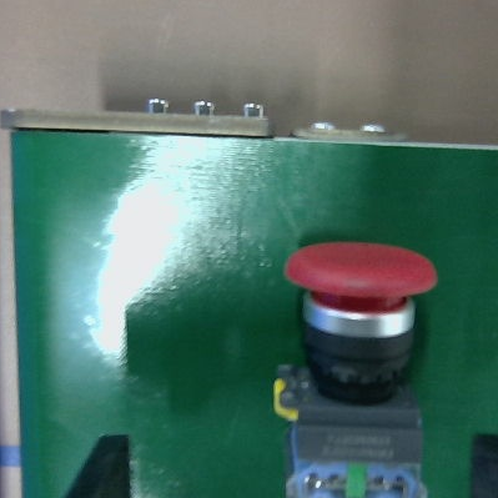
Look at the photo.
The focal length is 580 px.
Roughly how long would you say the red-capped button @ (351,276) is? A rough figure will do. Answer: 4 centimetres.
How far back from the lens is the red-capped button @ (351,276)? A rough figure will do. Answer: Estimated at 16 centimetres.
